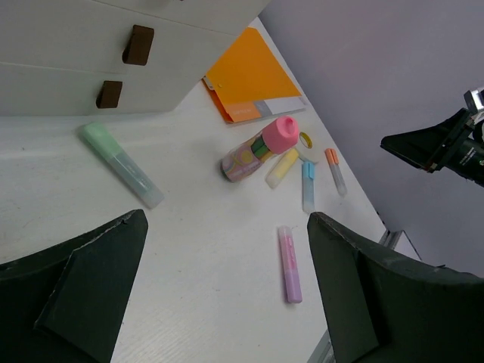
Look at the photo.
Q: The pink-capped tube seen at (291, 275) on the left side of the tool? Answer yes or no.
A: no
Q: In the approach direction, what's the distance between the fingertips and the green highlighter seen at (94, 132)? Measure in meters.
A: 0.168 m
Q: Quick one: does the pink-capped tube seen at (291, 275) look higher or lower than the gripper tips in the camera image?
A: lower
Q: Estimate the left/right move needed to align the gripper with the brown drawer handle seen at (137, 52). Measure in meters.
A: left by 0.087 m
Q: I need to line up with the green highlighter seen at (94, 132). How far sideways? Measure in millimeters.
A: left by 152 mm
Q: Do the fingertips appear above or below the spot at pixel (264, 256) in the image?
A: above
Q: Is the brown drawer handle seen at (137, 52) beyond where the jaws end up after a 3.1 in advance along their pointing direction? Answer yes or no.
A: yes
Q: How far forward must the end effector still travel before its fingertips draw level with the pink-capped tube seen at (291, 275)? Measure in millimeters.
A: 91 mm
